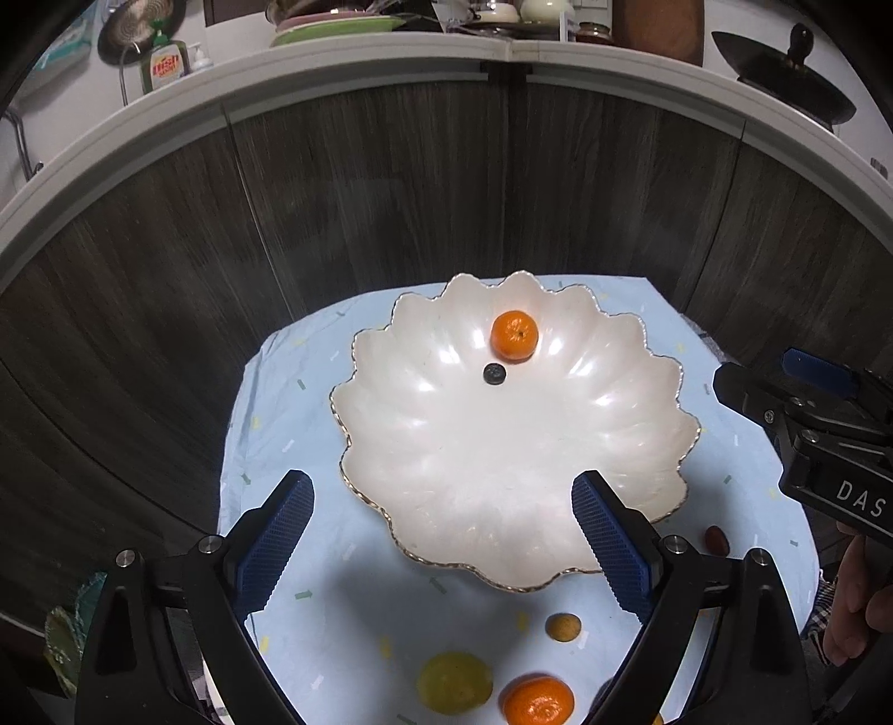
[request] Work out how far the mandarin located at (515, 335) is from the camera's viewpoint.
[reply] about 12.3 in
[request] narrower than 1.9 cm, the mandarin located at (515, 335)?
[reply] no
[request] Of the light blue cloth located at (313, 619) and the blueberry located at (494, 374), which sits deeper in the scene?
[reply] the blueberry
